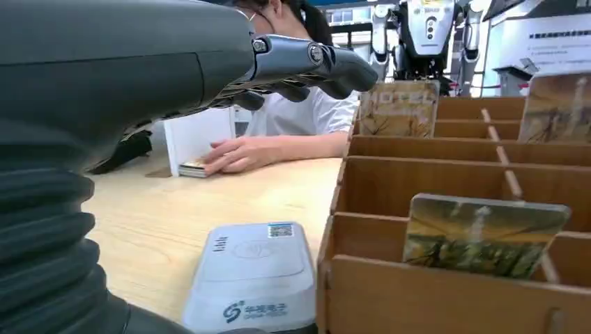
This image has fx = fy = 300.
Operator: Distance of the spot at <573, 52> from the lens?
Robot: The distance between the lens and the spot at <573, 52> is 430.1 centimeters.
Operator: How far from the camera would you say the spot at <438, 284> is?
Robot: The scene depth at the spot at <438, 284> is 13.2 centimeters.
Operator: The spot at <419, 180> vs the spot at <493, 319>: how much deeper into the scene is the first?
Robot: In this image, the spot at <419, 180> is behind the spot at <493, 319> by roughly 6.2 centimeters.
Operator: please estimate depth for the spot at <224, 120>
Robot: The spot at <224, 120> has a depth from the camera of 64.9 centimeters.
